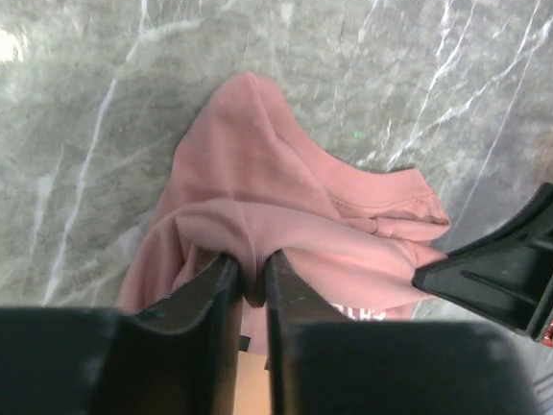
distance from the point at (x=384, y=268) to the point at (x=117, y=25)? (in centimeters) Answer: About 20.2 centimeters, straight-line.
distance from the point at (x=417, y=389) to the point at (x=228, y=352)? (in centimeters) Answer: About 8.2 centimeters, straight-line.
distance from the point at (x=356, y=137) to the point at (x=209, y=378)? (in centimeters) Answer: About 19.4 centimeters, straight-line.
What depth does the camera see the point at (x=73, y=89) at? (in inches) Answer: Maybe 5.9 inches.
